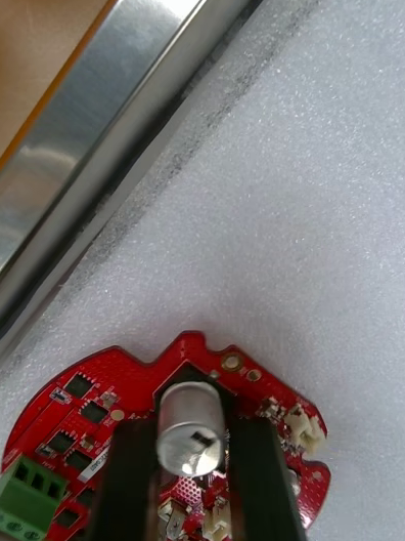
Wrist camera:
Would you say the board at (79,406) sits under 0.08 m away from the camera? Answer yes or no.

no

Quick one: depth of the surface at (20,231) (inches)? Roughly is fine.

3 in

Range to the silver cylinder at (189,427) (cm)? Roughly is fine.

9 cm

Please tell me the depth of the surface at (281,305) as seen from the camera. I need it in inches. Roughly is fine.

4 in

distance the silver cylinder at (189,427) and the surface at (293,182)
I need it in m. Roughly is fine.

0.06 m

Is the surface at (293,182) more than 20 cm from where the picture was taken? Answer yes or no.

no

